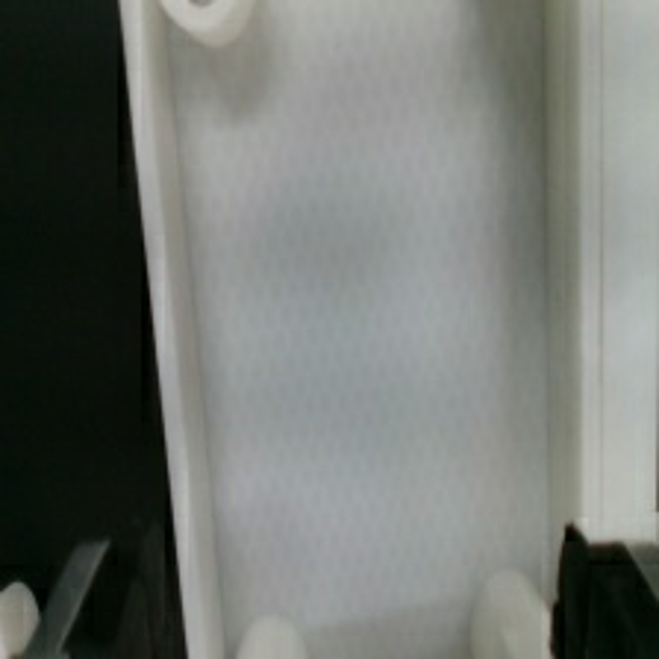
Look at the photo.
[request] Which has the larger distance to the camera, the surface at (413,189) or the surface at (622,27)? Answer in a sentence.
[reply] The more distant is the surface at (413,189).
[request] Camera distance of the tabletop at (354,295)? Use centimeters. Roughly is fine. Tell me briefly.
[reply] About 18 cm from the camera.
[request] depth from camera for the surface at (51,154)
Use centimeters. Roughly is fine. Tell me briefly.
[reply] About 18 cm.
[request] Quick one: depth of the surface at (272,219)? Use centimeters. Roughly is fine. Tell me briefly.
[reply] 18 cm, roughly.
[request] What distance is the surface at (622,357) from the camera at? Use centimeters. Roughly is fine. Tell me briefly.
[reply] Close to 16 cm.
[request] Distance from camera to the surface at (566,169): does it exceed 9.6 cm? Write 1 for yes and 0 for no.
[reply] 1
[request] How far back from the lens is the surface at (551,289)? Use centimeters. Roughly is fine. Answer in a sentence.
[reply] The depth is 18 cm.
